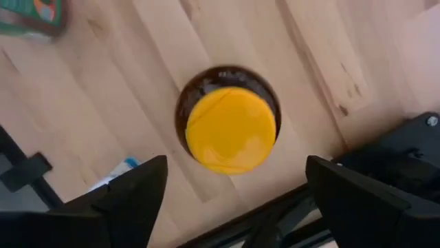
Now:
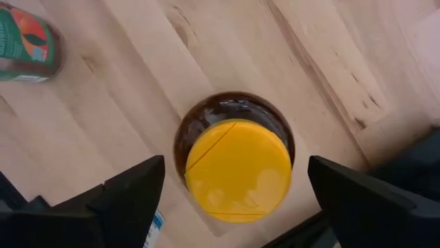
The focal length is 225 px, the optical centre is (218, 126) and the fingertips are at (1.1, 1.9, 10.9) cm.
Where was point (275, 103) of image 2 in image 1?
[268, 81]
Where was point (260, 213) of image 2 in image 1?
[246, 167]
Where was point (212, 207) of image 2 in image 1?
[207, 160]
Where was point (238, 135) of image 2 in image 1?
[233, 100]
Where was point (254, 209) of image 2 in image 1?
[241, 163]
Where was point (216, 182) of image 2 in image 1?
[212, 137]
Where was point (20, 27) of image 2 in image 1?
out of view
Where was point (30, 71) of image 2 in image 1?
[37, 29]
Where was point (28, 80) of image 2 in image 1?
[33, 37]
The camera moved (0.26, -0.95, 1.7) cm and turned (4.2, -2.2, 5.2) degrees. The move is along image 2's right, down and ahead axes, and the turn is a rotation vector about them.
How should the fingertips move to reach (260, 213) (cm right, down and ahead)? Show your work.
In image 1: (246, 167)
Lens distortion: small
Corrected for the turn = (246, 167) rotated by (-4.2, 2.2, -5.2) degrees = (260, 181)
Disparity in y = 181 − 213 = -32 px
Pixels from centre = 181 − 126 = 55 px
Depth = (focal length × move down − pixels from centre × move ahead) / disparity = (225 × (-0.95) − 55 × 1.7) / (-32) = (-213.75 − 93.5) / (-32) = -307.25 / (-32) = 9.6 cm
Right of the camera = (x − centre x) × depth / focal length = (260 − 218) × 9.6 / 225 = 1.8 cm
Down from the camera = (y − centre y) × depth / focal length = (213 − 126) × 9.6 / 225 = 3.7 cm
Offset = (right, down, depth) − fingertips = (1.8, 3.7, 9.6) − (1.1, 1.9, 10.9) = (0.7, 1.8, -1.3) cm
Between the fingers? maybe
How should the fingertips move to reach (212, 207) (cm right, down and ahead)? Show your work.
In image 1: (207, 160)
Lens distortion: small
Corrected for the turn = (207, 160) rotated by (-4.2, 2.2, -5.2) degrees = (219, 178)
Disparity in y = 178 − 207 = -29 px
Pixels from centre = 178 − 126 = 52 px
Depth = (focal length × move down − pixels from centre × move ahead) / disparity = (225 × (-0.95) − 52 × 1.7) / (-29) = (-213.75 − 88.4) / (-29) = -302.15 / (-29) = 10.4 cm
Right of the camera = (x − centre x) × depth / focal length = (212 − 218) × 10.4 / 225 = -0.3 cm
Down from the camera = (y − centre y) × depth / focal length = (207 − 126) × 10.4 / 225 = 3.7 cm
Offset = (right, down, depth) − fingertips = (-0.3, 3.7, 10.4) − (1.1, 1.9, 10.9) = (-1.4, 1.8, -0.5) cm
Between the fingers? maybe
